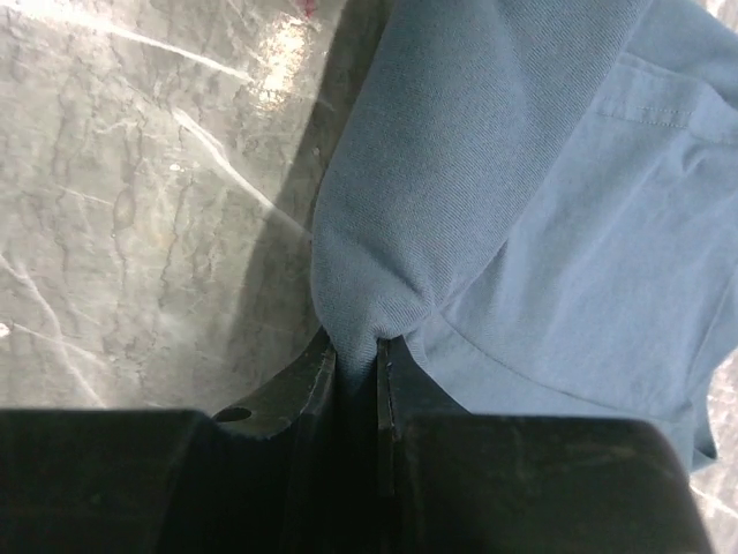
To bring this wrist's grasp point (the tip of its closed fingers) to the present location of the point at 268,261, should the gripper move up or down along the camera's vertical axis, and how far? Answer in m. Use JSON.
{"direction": "up", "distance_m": 0.023}

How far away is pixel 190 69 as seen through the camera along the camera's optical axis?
0.429ft

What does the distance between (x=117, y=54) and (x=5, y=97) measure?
2.9 cm

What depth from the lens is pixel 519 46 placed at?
124 mm

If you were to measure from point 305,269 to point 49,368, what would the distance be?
0.084 meters

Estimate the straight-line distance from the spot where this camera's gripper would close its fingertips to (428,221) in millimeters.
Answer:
45

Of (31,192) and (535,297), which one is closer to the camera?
(31,192)

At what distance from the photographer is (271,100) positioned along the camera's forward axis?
0.142 metres

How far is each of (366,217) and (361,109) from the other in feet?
0.103

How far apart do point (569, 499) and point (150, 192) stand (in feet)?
0.454

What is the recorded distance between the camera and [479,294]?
0.183m

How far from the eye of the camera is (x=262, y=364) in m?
0.164

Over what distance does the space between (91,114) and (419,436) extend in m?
0.135

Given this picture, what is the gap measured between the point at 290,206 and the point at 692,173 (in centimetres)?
19.9

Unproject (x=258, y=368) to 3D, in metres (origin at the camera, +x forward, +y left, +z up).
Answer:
(0.164, 0.043, -0.034)

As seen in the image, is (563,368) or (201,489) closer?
(201,489)

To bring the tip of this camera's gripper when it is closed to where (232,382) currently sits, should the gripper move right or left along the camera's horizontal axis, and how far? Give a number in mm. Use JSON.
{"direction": "left", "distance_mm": 47}

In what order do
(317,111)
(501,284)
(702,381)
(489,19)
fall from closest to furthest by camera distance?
(489,19) → (317,111) → (501,284) → (702,381)

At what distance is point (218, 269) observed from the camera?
149 millimetres

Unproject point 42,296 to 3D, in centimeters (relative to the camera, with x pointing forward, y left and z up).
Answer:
(13.0, 9.8, -0.6)

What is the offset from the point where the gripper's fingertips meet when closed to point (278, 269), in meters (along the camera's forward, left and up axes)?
(0.008, 0.029, 0.020)

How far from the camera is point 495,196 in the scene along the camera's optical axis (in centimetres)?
13.3

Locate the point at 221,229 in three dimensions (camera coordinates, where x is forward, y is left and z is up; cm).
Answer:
(14.6, 5.1, 1.5)

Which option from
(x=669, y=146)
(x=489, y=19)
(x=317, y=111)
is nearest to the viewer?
(x=489, y=19)

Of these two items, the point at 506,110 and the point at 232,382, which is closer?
the point at 506,110

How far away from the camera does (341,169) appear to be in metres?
0.128

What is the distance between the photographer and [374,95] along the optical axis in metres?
0.128
